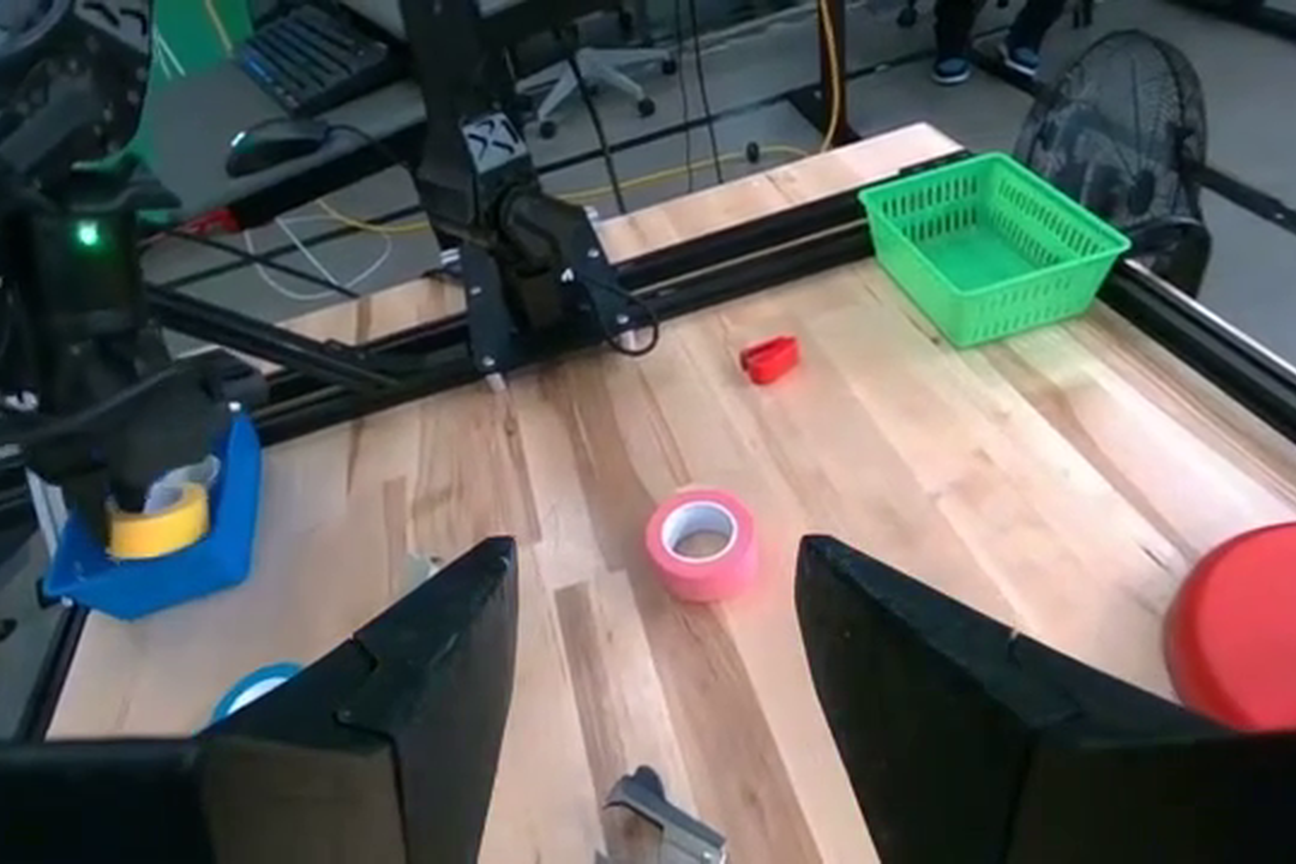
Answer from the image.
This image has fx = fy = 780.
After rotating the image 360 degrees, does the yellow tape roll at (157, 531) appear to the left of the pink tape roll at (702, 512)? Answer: yes
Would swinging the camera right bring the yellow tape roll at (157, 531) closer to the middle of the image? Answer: no
